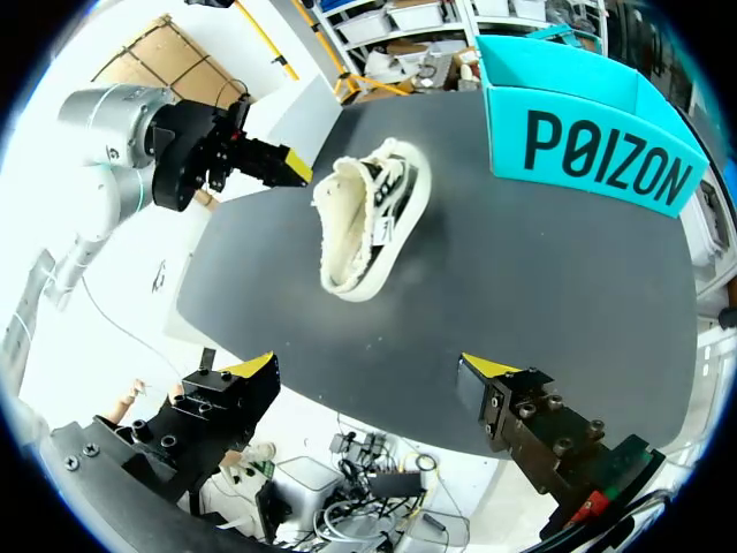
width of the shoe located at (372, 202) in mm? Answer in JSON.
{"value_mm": 137}
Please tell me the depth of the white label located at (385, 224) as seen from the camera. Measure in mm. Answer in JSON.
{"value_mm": 293}
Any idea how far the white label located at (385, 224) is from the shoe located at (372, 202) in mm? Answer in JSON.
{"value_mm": 38}
